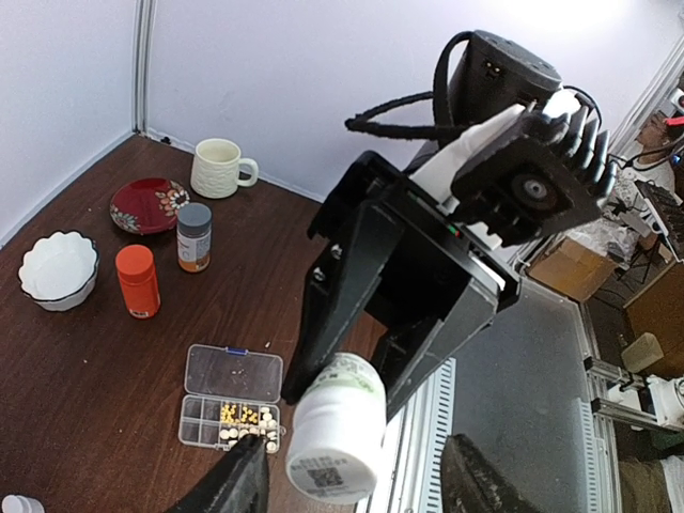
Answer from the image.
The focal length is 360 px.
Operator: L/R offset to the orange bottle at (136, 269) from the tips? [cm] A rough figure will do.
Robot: 28 centimetres left.
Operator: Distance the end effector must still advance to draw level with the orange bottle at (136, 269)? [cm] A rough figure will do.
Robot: Around 30 centimetres.
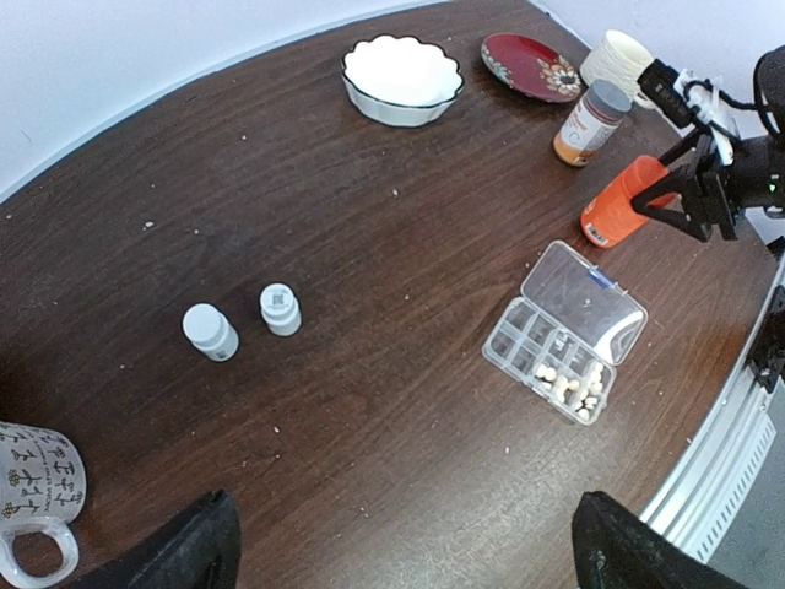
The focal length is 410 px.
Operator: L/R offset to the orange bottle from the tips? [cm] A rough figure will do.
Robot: 20 centimetres right.
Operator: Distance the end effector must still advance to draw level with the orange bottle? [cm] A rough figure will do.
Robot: Around 32 centimetres.
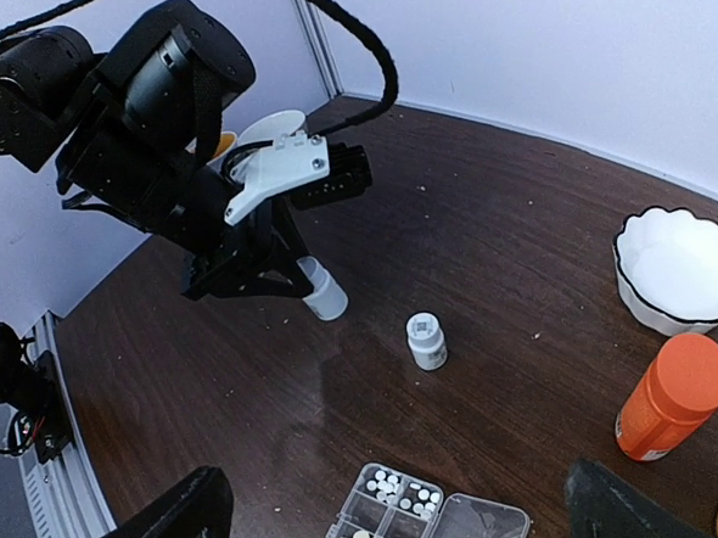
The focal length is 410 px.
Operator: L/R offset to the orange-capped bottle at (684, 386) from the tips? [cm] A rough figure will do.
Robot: 16 centimetres right.
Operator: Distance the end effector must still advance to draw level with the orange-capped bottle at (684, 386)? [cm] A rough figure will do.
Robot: Around 8 centimetres.
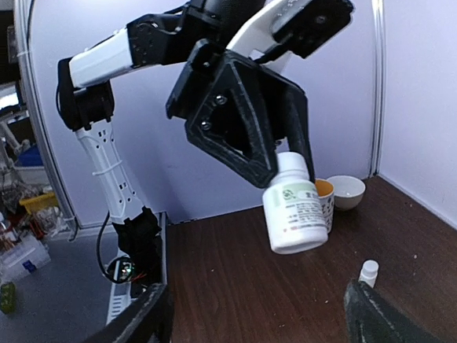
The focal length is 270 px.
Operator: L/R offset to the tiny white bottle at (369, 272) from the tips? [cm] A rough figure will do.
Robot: 20 centimetres right.
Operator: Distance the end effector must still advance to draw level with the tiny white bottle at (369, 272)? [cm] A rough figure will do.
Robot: Around 24 centimetres.
